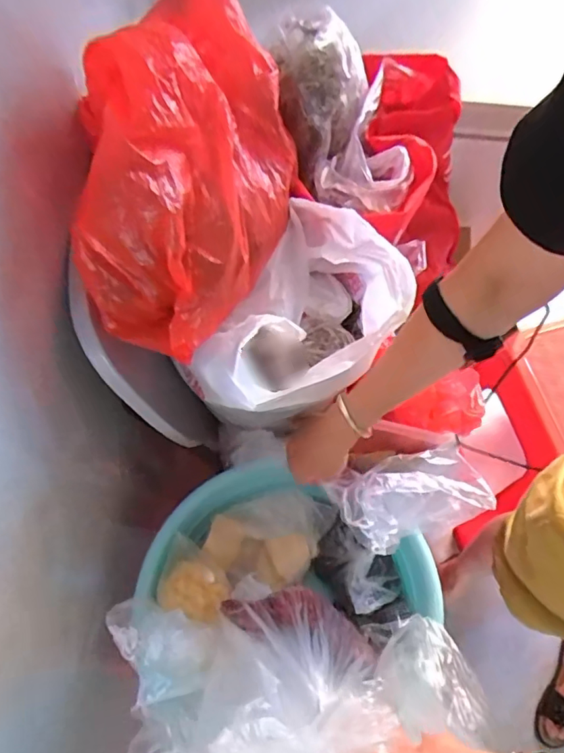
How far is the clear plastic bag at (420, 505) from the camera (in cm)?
59.1
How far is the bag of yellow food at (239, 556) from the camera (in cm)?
69.6
